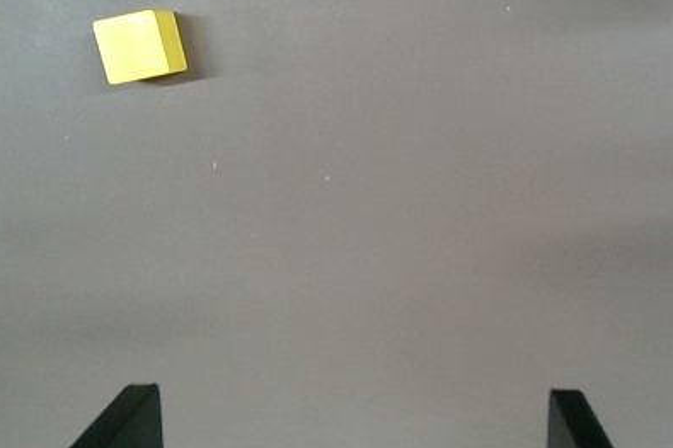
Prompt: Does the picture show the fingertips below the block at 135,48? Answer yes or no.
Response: yes

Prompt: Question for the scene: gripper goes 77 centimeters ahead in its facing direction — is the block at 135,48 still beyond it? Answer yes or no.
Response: no

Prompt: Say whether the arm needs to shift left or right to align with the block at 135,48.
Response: left

